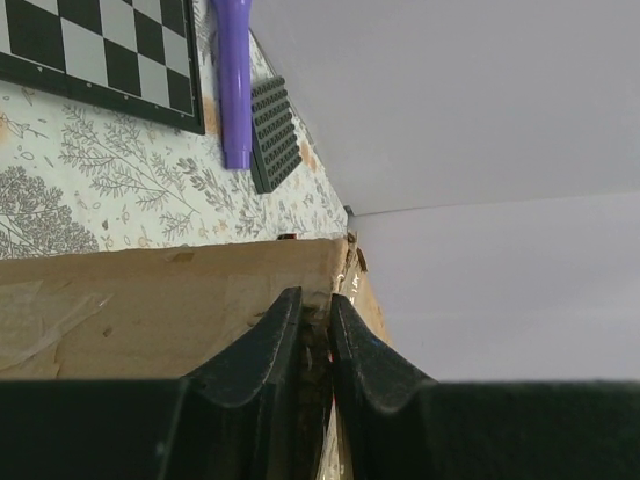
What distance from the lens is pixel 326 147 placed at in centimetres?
84.9

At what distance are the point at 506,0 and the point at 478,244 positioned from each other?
1.521 ft

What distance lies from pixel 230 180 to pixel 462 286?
1.776ft

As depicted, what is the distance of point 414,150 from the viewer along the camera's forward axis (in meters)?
0.834

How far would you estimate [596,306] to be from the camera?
0.778 meters

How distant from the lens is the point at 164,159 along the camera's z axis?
0.410m

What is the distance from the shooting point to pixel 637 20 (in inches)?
22.62

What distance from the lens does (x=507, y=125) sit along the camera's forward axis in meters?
0.758

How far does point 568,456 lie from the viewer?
0.100 ft

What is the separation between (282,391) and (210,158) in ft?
1.410

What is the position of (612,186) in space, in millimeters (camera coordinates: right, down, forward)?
(549, -101, 846)

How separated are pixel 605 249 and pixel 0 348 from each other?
91.3cm

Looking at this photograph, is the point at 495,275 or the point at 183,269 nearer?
the point at 183,269

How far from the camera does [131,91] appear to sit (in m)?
0.347

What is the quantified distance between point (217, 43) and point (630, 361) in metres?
0.773

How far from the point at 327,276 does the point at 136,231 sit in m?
0.266

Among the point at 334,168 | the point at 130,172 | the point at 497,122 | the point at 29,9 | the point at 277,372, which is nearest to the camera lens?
the point at 277,372

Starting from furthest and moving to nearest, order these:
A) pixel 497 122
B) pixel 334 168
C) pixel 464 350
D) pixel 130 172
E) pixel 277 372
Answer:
pixel 334 168 → pixel 464 350 → pixel 497 122 → pixel 130 172 → pixel 277 372

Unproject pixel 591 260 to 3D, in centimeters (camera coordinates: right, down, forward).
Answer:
(49.4, 3.7, 81.9)

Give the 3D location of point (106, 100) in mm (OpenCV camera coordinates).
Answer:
(-152, -99, 322)

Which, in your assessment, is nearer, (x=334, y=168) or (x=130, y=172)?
(x=130, y=172)

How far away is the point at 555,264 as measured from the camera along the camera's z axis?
2.747ft

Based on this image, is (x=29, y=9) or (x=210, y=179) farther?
(x=210, y=179)
